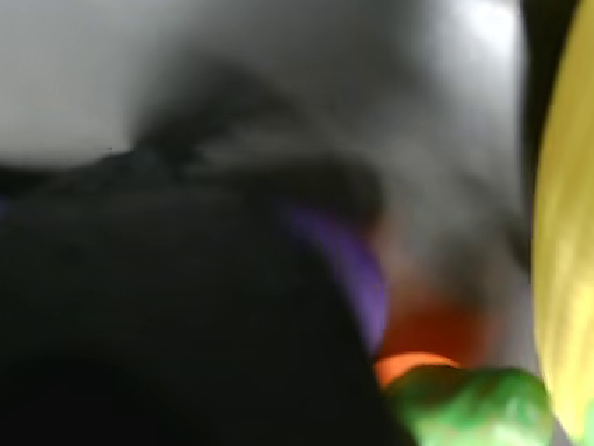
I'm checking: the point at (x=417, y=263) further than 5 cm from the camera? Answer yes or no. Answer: yes
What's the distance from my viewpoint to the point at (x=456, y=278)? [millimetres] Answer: 130 mm
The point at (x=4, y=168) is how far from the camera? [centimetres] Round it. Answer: 13 cm
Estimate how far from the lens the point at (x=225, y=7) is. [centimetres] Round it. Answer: 9 cm
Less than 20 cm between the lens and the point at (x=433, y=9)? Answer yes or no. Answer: yes
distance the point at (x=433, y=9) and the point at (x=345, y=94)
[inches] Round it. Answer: 1 in
